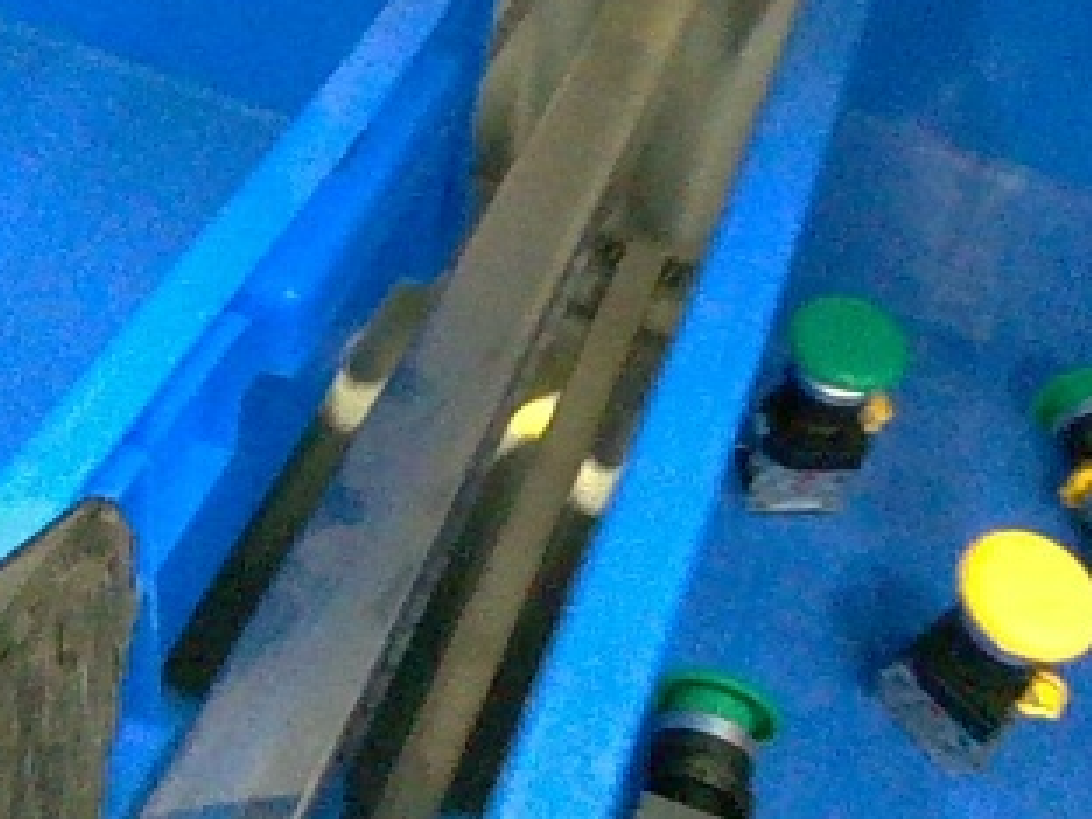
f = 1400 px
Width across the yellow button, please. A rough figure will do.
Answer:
4 cm
